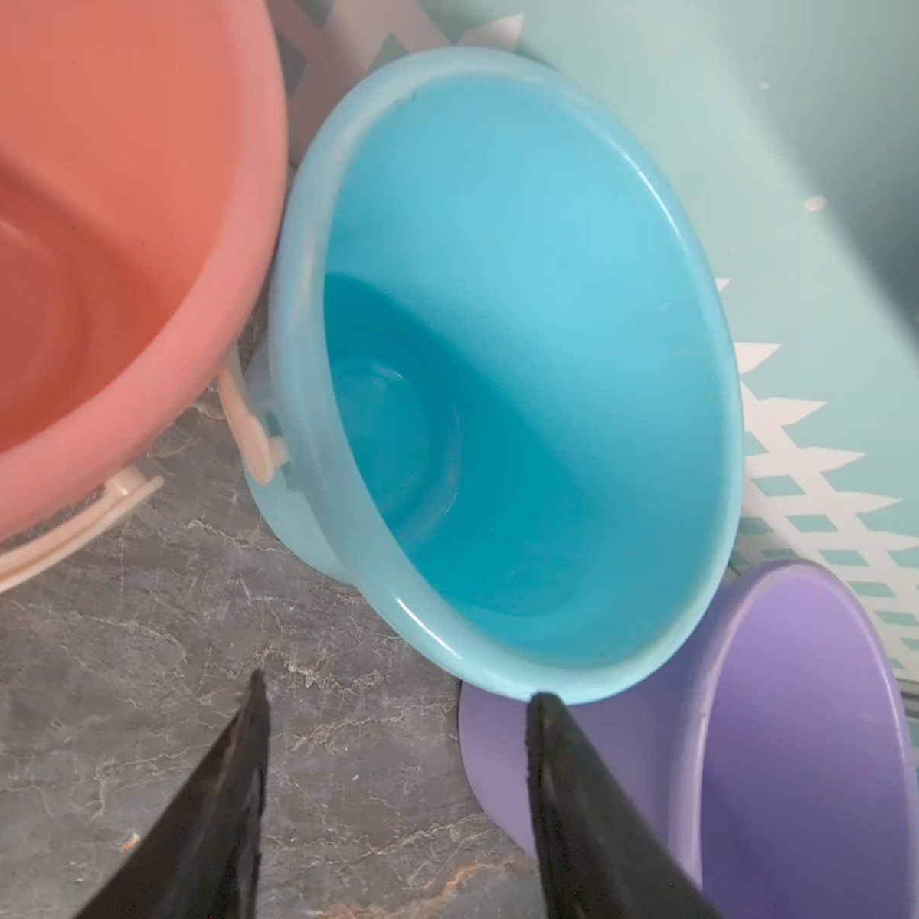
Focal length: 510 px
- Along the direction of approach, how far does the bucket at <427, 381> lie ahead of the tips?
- 28.7 centimeters
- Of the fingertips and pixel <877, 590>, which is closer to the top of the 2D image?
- pixel <877, 590>
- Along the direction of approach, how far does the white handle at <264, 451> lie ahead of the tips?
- 6.5 centimeters
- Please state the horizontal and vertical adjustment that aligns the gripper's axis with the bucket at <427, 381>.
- right by 2.7 centimeters, then down by 3.9 centimeters
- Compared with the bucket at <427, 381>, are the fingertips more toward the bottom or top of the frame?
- bottom
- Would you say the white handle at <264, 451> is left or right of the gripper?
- left
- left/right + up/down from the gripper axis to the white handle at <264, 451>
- left by 3.5 centimeters, then up by 2.2 centimeters
